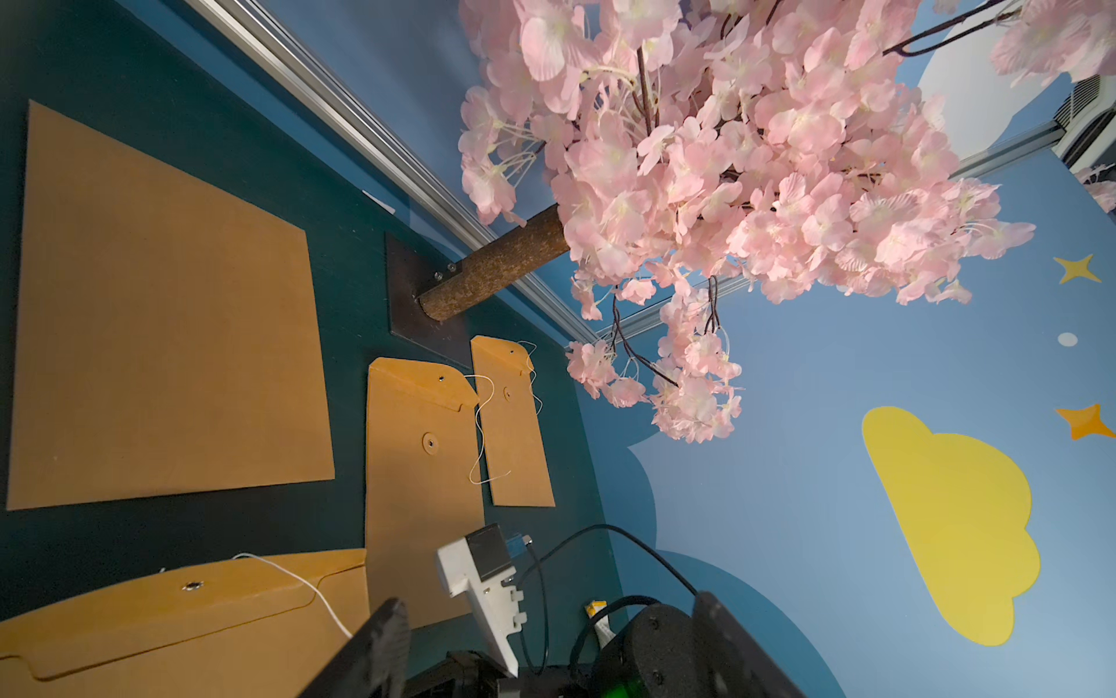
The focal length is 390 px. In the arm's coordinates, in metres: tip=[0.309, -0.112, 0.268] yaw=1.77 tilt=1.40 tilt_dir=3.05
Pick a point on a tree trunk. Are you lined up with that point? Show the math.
Tree trunk: pixel (521, 250)
Spot straight below the gripper: (110, 690)
Gap right in the image ≈ 0.086 m
Gap up in the image ≈ 0.372 m
Image right, in the arm's axes = (cos(yaw), sin(yaw)) = (cos(1.77), sin(1.77)) = (-0.198, 0.980)
Image up, in the arm's axes = (-sin(yaw), cos(yaw)) = (-0.980, -0.198)
Move = gap right × image right + gap up × image up = 0.086 × (-0.198, 0.980) + 0.372 × (-0.980, -0.198) = (-0.382, 0.011) m
Target = tip + move = (0.309, -0.112) + (-0.382, 0.011) = (-0.073, -0.101) m
Distance to move = √((-0.382)² + 0.011²) = 0.382 m
Lined up (within 0.02 m)? 0.382 ≥ 0.02, so no
